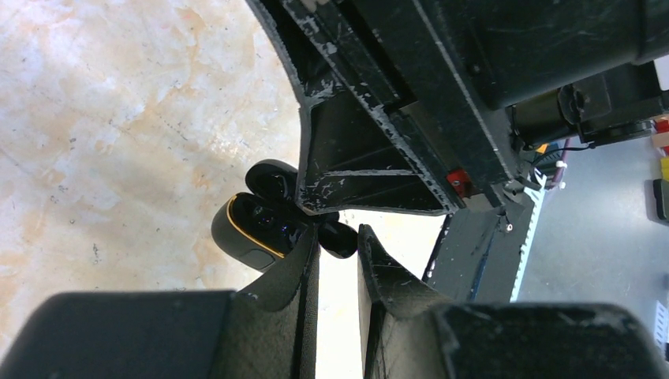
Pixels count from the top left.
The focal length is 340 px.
distance camera to the point at [637, 161]	59.6 cm
the point at [465, 216] depth estimate	35.3 cm
the point at [226, 67] camera depth	24.7 cm
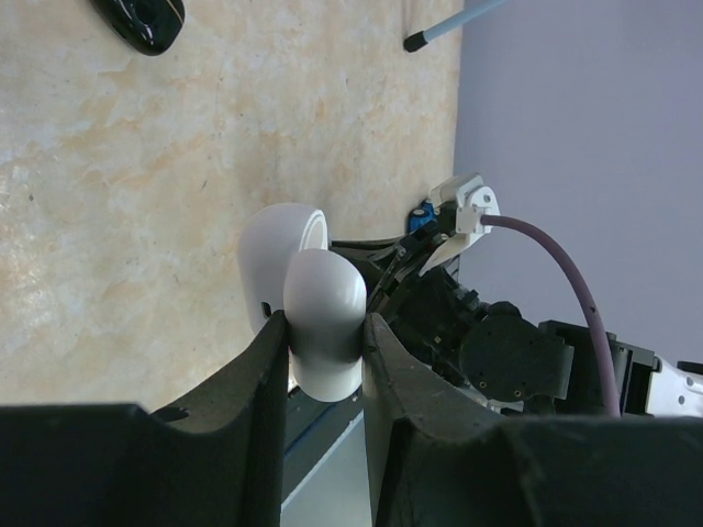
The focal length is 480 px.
distance camera to the point at [250, 390]	8.5 cm
the point at [410, 30] depth estimate	59.9 cm
the point at [477, 214] camera depth	34.5 cm
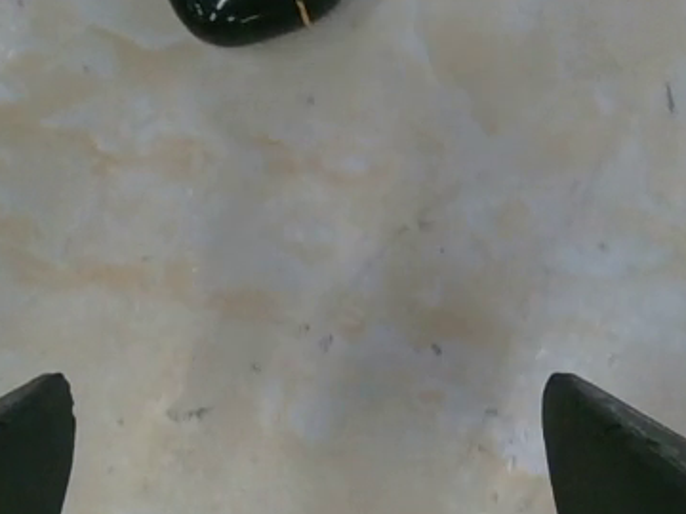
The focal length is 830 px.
distance camera to the point at [517, 396]	21.4 cm
the point at [183, 29] depth estimate	20.8 cm
the point at [484, 492] camera depth	21.7 cm
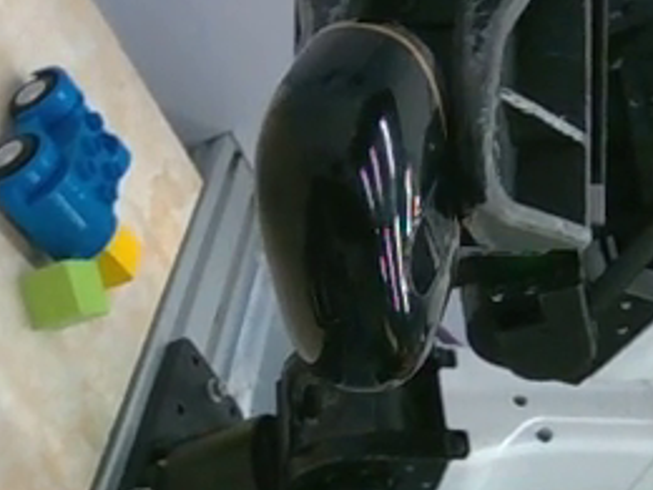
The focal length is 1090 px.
distance camera to the point at [151, 423]	54.8 cm
the point at [398, 224] depth estimate	15.7 cm
the point at [330, 423] camera depth	46.4 cm
